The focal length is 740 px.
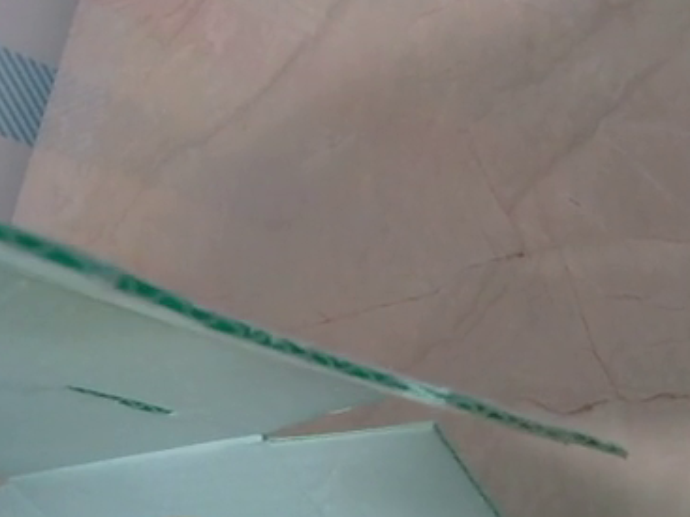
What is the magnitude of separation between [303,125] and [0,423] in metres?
0.219

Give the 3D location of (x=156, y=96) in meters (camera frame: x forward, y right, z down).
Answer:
(0.518, -0.125, -0.108)

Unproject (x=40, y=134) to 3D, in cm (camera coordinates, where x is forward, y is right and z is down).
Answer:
(74.0, -28.5, -11.7)

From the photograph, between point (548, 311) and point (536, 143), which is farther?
point (536, 143)

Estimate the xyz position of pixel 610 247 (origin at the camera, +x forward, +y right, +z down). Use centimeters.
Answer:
(19.9, 7.4, -0.3)

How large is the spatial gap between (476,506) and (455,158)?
0.519 feet

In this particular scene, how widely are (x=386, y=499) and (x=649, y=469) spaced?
0.076 metres

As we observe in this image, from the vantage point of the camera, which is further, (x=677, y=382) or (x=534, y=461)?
(x=534, y=461)

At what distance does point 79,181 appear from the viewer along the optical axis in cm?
60.1

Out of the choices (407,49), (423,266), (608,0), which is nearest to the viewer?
(608,0)

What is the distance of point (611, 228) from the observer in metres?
0.200

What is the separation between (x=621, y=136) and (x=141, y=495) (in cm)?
16.3

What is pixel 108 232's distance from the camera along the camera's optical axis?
52.0 centimetres

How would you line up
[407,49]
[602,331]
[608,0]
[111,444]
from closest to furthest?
[111,444]
[602,331]
[608,0]
[407,49]

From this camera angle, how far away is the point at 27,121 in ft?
2.632

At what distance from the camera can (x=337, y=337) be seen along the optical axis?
0.287 metres

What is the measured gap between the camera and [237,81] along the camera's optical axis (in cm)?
42.3

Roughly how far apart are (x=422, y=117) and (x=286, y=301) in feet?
0.323

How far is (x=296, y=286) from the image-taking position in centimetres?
31.8

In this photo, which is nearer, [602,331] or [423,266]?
[602,331]

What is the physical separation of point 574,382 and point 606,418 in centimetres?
1.4

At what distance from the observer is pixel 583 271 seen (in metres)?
0.204

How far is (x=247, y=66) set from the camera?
419 mm
